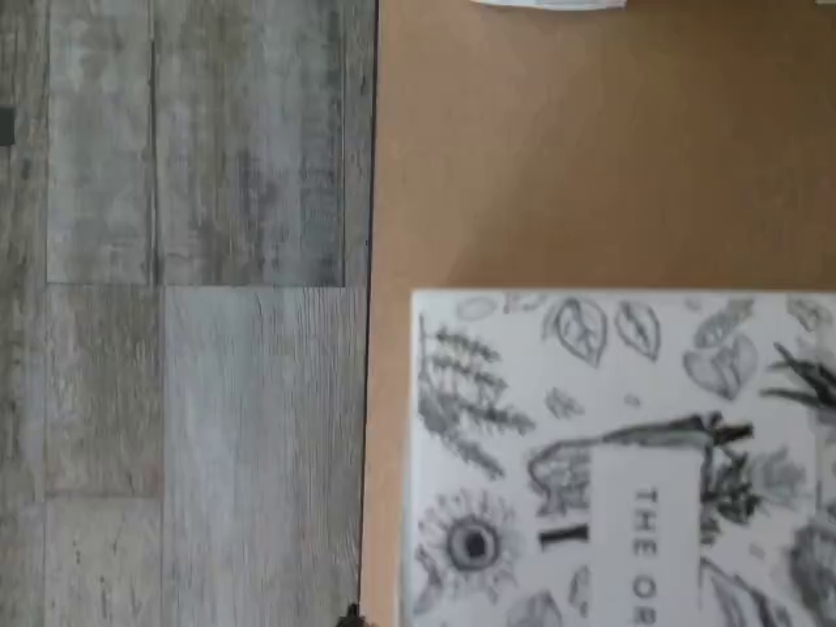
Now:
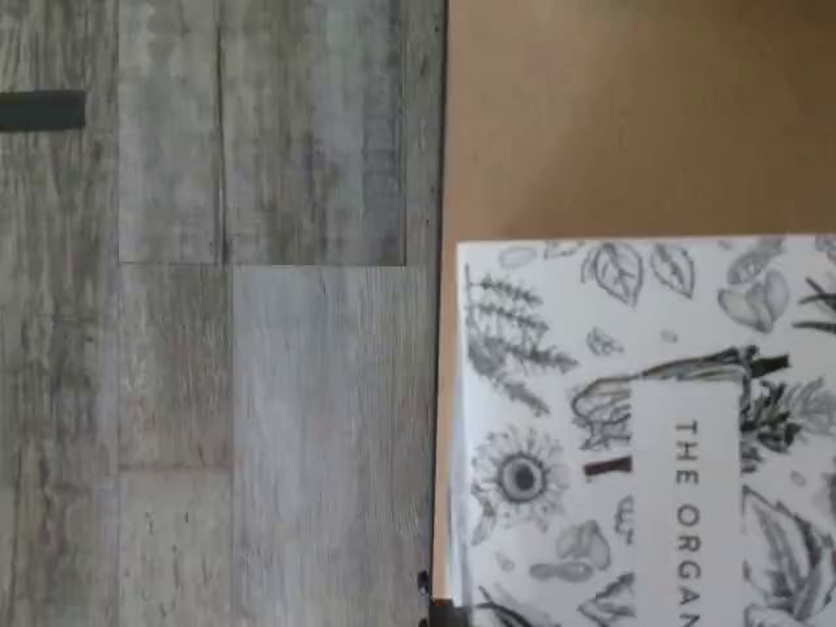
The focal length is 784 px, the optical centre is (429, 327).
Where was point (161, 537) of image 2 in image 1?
[88, 567]
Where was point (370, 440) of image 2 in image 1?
[306, 467]
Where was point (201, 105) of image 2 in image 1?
[134, 122]
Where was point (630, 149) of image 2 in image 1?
[560, 172]
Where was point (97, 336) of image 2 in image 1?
[23, 359]
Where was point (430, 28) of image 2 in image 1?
[369, 46]
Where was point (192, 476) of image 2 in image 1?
[121, 503]
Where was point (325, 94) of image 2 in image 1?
[262, 112]
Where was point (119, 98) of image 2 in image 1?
[50, 115]
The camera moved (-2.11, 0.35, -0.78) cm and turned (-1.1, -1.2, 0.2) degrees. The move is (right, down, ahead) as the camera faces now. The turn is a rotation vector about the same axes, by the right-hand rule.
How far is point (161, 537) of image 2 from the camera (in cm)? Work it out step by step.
Same point in image 1: (88, 567)
Lens distortion: small
Corrected for the turn = (88, 567) rotated by (1.1, 1.2, -0.2) degrees = (110, 550)
Parallax in x = 110 - 161 = -51 px
Pixels from centre = 110 - 429 = -319 px
Depth = (focal length · move right - pixels from centre · move ahead) / parallax = (784 · (-2.11) - (-319) · (-0.78)) / (-51) = (-1654.24 - 248.82) / (-51) = -1903.06 / (-51) = 37.3 cm
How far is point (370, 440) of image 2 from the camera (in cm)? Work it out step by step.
Same point in image 1: (306, 467)
Lens distortion: small
Corrected for the turn = (306, 467) rotated by (1.1, 1.2, -0.2) degrees = (324, 452)
Parallax in x = 324 - 370 = -46 px
Pixels from centre = 324 - 429 = -105 px
Depth = (focal length · move right - pixels from centre · move ahead) / parallax = (784 · (-2.11) - (-105) · (-0.78)) / (-46) = (-1654.24 - 81.9) / (-46) = -1736.14 / (-46) = 37.7 cm
